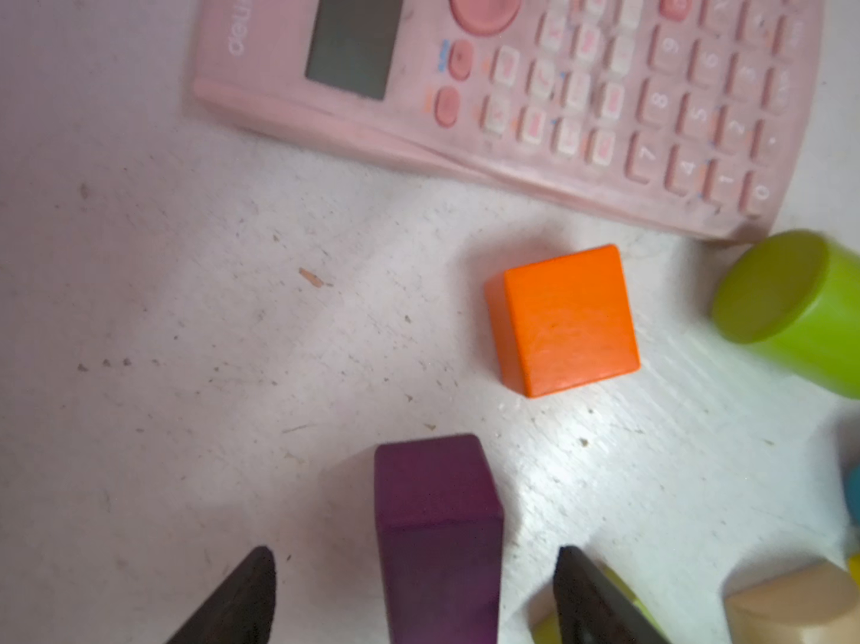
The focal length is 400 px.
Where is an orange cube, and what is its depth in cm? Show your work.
Pixel: (559, 303)
Opposite edges: (547, 261), (577, 385)
Size in the image = √((577 - 547)² + (385 - 261)²) = 128 px
Actual size ≈ 2.8 cm
Distance from the camera = focal length × actual size / size in the image = 400 × 2.8 / 128 = 8.8 cm
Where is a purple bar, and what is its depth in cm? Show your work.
Pixel: (437, 499)
Opposite edges: (381, 564), (501, 549)
Size in the image = √((501 - 381)² + (564 - 549)²) = 121 px
Actual size ≈ 2.8 cm
Distance from the camera = focal length × actual size / size in the image = 400 × 2.8 / 121 = 9.3 cm
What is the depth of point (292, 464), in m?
0.107
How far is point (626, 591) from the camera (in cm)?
10.4
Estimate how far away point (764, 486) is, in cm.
11.7
